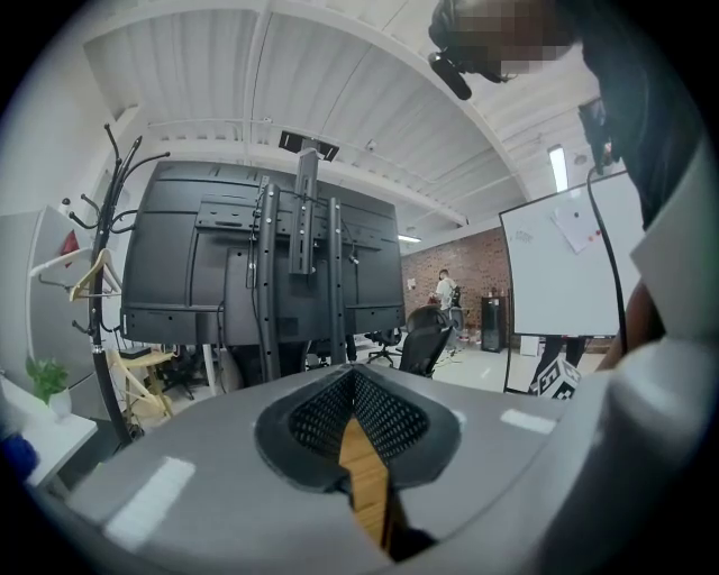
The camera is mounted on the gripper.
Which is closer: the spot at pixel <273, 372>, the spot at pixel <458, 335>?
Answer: The spot at pixel <273, 372> sits closer.
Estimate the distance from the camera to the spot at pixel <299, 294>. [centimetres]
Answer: Its depth is about 55 cm.
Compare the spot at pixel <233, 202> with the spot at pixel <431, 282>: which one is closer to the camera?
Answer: That would be the spot at pixel <233, 202>.
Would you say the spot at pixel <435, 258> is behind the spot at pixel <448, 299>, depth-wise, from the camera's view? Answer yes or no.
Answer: yes
